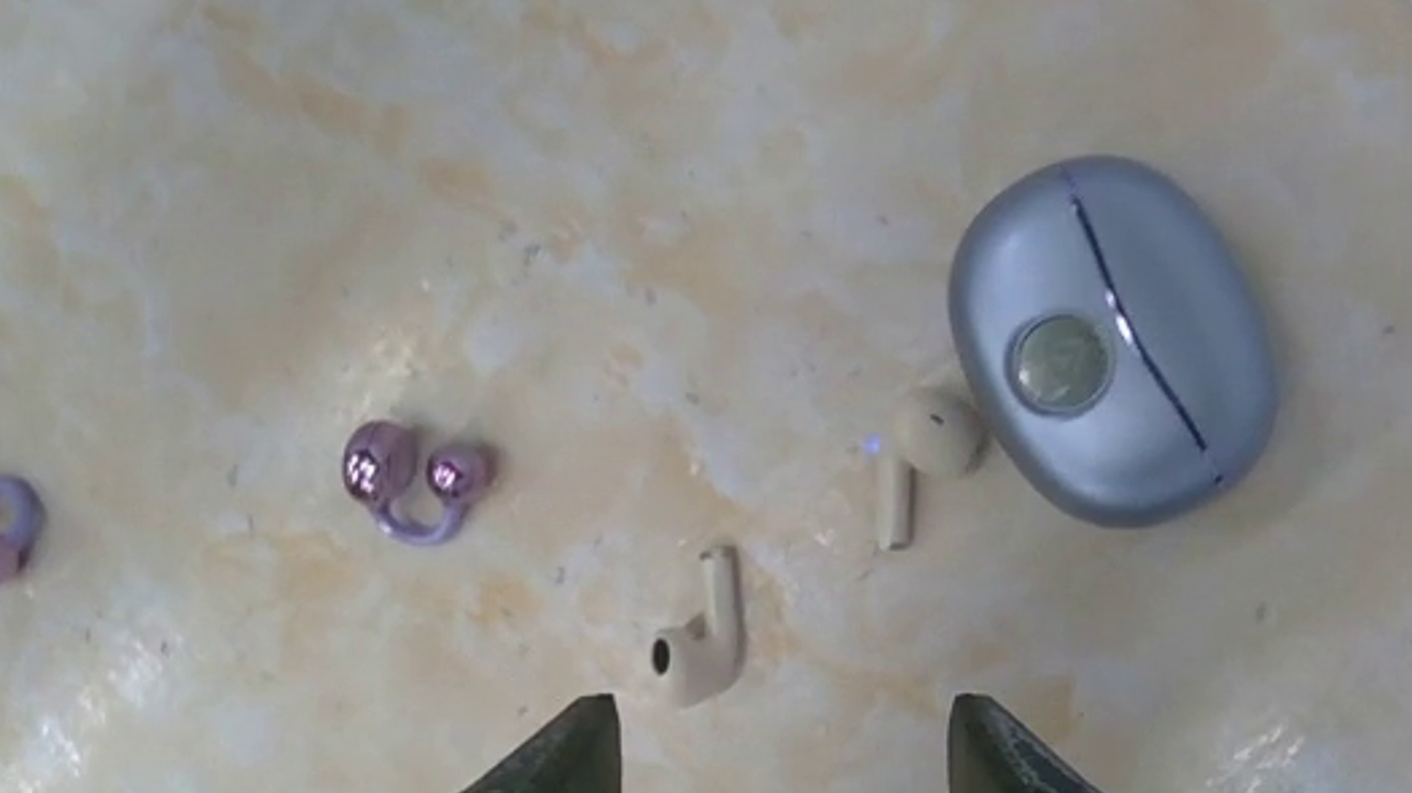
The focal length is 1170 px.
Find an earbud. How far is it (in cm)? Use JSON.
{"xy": [937, 431], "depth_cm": 21.3}
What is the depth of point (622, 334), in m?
0.237
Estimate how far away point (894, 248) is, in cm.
22.2
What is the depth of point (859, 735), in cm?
23.2
